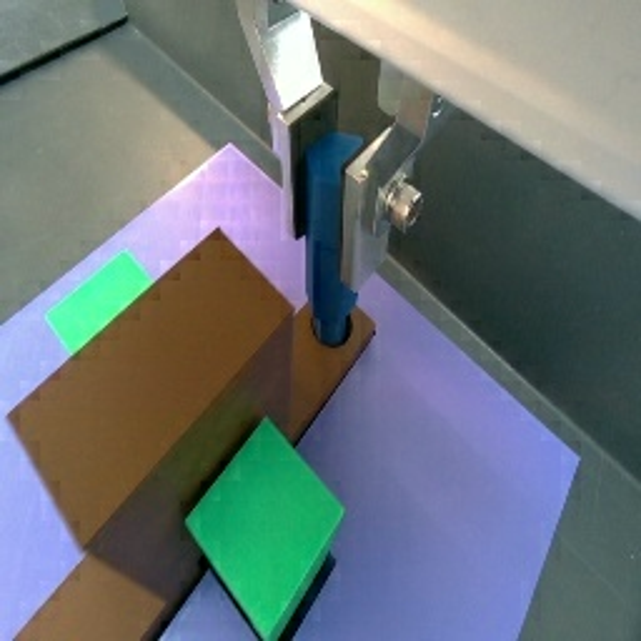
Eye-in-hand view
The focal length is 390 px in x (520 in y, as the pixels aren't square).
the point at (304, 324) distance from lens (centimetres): 18.3
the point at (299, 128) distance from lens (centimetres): 12.9
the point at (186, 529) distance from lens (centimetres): 11.3
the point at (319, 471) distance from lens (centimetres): 16.4
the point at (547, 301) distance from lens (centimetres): 23.1
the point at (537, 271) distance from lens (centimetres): 22.9
